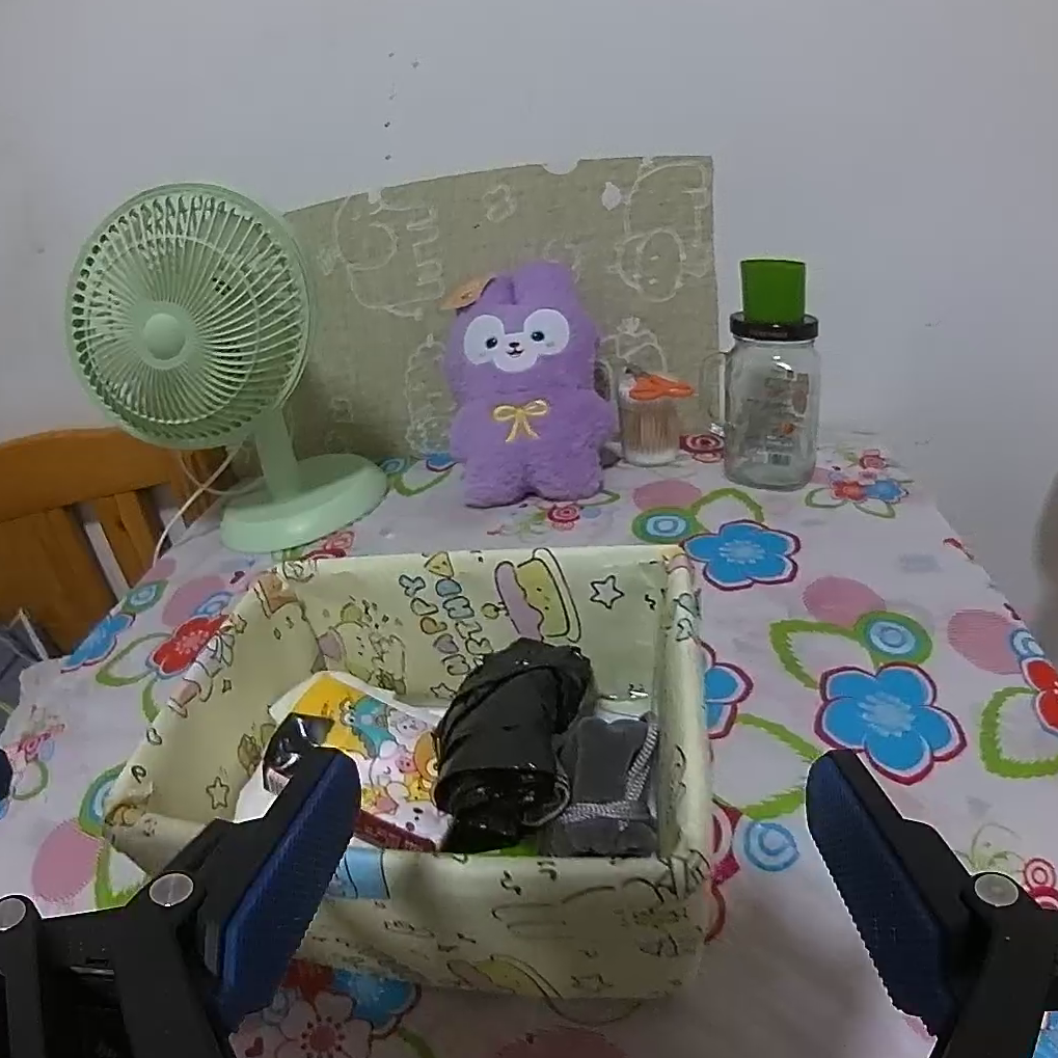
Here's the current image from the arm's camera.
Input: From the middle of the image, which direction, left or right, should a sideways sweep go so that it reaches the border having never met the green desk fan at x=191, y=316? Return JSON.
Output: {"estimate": "right"}
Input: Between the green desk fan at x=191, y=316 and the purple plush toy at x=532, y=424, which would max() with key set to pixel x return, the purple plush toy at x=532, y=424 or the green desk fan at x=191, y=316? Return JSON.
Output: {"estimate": "the purple plush toy"}
